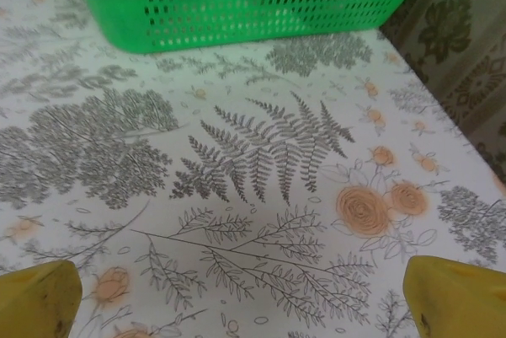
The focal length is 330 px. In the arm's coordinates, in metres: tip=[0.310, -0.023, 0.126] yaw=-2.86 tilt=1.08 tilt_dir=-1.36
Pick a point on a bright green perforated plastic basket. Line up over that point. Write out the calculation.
Bright green perforated plastic basket: at (181, 3)
Where the gripper would land: (218, 330)
Gap right in the image ~ -0.037 m
Gap up in the image ~ 0.209 m
Image right, in the arm's axes = (cos(yaw), sin(yaw)) = (cos(-2.86), sin(-2.86)) = (-0.961, -0.278)
Image up, in the arm's axes = (-sin(yaw), cos(yaw)) = (0.278, -0.961)
Move = gap right * image right + gap up * image up = -0.037 * (-0.961, -0.278) + 0.209 * (0.278, -0.961) = (0.094, -0.191) m
New position = tip + move = (0.310, -0.023) + (0.094, -0.191) = (0.404, -0.214) m
Distance to move = sqrt(0.094**2 + (-0.191)**2) = 0.213 m
Lined up already (within 0.02 m)? 0.213 >= 0.02, so no
